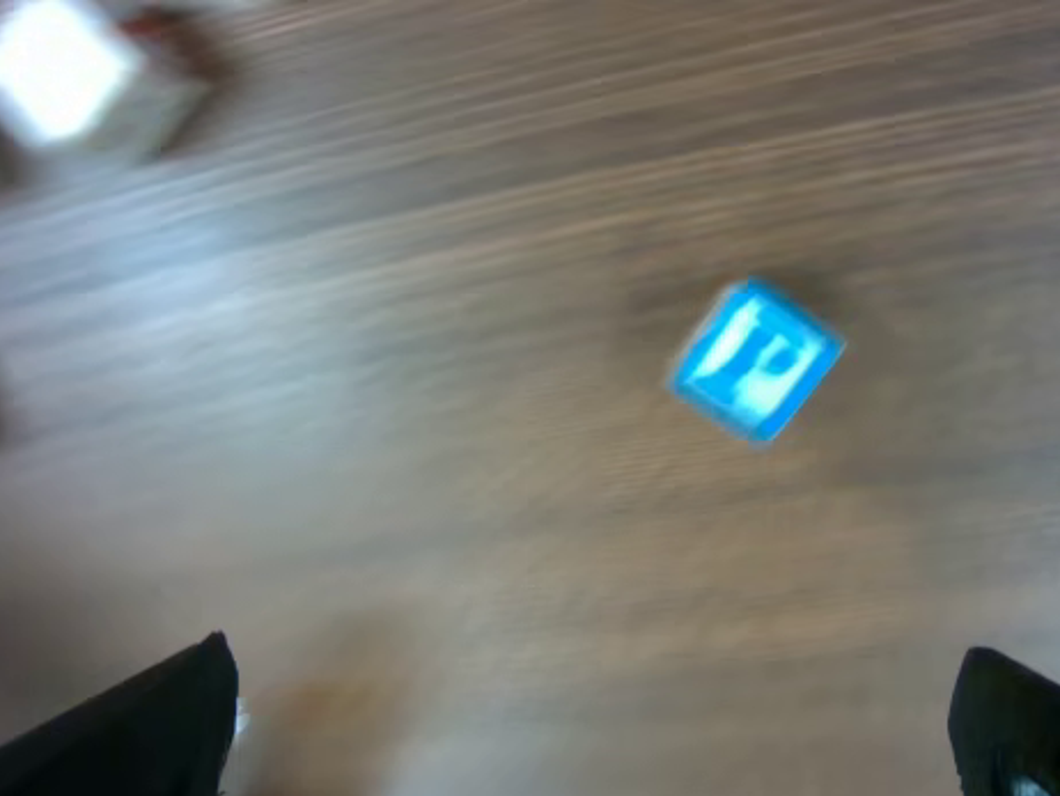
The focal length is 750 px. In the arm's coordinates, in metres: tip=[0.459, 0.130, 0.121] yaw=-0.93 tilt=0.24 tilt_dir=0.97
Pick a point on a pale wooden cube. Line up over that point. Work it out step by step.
Pale wooden cube: at (79, 83)
Where the gripper would land: (631, 442)
Gap right in the image: about -0.138 m
Gap up in the image: about 0.096 m
Image right, in the arm's axes = (cos(yaw), sin(yaw)) = (cos(-0.93), sin(-0.93)) = (0.598, -0.802)
Image up, in the arm's axes = (-sin(yaw), cos(yaw)) = (0.802, 0.598)
Move = gap right * image right + gap up * image up = -0.138 * (0.598, -0.802) + 0.096 * (0.802, 0.598) = (-0.006, 0.168) m
Goal = tip + move = (0.459, 0.130) + (-0.006, 0.168) = (0.453, 0.298) m
Length of the move = sqrt((-0.006)^2 + 0.168^2) = 0.168 m
Lined up to begin with (within 0.02 m)? 0.168 >= 0.02, so no
